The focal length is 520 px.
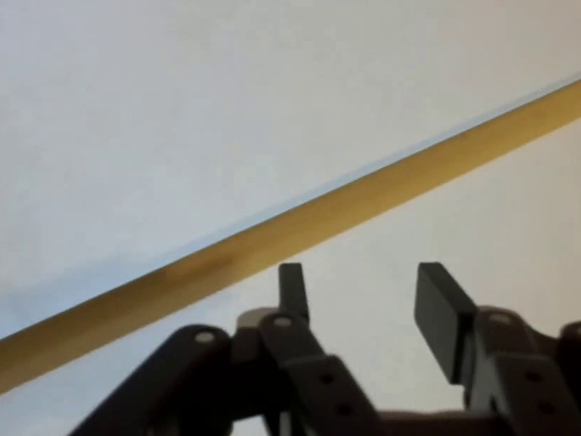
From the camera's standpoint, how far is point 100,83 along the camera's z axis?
0.759ft

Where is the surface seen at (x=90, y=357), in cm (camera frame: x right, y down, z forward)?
(-8.9, 6.2, 22.6)

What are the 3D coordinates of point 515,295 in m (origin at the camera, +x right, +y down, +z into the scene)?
(0.138, 0.048, 0.325)

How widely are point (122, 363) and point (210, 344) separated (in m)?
0.137

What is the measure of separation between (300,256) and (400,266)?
62 mm

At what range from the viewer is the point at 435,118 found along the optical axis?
1.007ft

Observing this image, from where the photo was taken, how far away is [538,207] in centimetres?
33.2

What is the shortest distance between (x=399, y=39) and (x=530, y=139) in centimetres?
10.5

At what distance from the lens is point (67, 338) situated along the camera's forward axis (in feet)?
0.730

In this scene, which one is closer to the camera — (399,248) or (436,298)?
(436,298)

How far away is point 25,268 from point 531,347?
7.61 inches

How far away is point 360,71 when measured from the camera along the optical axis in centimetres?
28.9

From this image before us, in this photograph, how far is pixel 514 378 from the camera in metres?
0.098

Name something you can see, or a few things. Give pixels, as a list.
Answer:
- tan band (353, 199)

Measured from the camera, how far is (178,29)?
0.247m

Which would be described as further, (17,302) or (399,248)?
(399,248)

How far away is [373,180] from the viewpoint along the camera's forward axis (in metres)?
0.286

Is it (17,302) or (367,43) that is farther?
(367,43)
